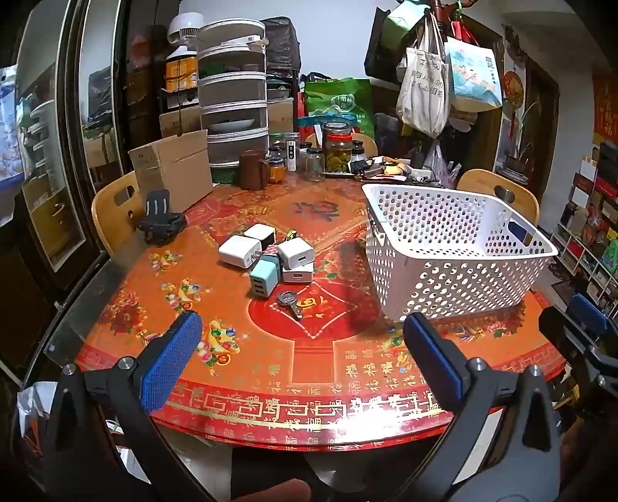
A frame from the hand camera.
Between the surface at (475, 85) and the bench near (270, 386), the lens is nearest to the bench near (270, 386).
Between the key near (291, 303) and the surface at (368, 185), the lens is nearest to the key near (291, 303).
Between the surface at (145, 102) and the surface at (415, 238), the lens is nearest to the surface at (415, 238).
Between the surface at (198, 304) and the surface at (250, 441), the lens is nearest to the surface at (250, 441).
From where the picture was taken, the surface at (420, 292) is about 237 mm away.
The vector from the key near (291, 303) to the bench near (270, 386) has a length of 120 mm.
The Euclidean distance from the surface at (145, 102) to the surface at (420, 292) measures 1415 mm.
